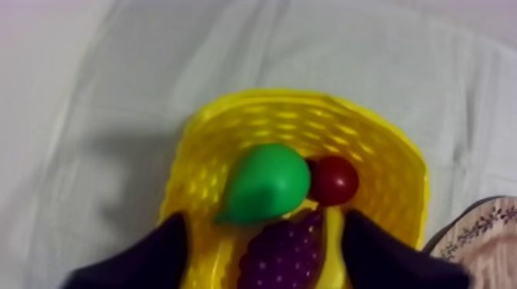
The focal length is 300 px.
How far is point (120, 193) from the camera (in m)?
0.327
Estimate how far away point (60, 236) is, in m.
0.312
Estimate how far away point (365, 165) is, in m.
0.261
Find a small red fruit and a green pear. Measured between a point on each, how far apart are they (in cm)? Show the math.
Small red fruit: pixel (334, 181), depth ≈ 27.6 cm
Green pear: pixel (265, 184), depth ≈ 26.5 cm
Gap across the image ≈ 6.6 cm
Depth gap = 27.6 - 26.5 = 1.1 cm
Total distance = √(gap across the image² + depth gap²) = √(6.6² + 1.1²) = 6.7 cm
